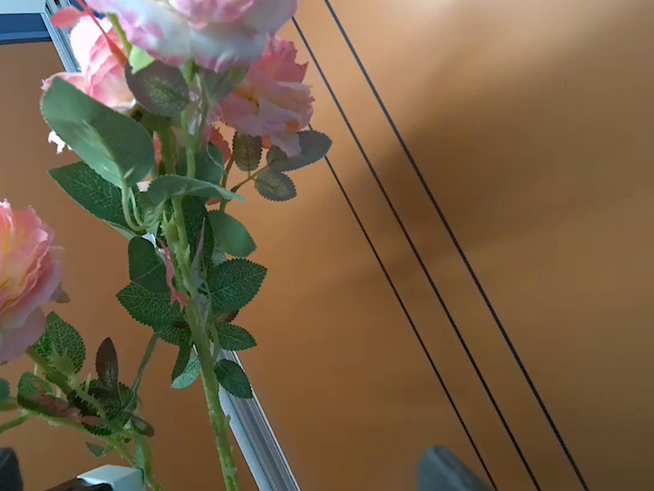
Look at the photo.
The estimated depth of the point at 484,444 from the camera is four hundred fifteen millimetres.
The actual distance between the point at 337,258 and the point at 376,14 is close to two hundred twelve millimetres.
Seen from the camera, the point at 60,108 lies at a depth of one hundred twenty-six millimetres.
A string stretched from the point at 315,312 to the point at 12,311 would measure three hundred seventy-one millimetres.
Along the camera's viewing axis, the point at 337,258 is four hundred forty-two millimetres out.
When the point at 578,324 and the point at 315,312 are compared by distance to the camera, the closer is the point at 578,324.
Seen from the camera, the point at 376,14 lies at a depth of three hundred thirty-six millimetres.
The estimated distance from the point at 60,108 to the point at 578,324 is three hundred forty-eight millimetres.
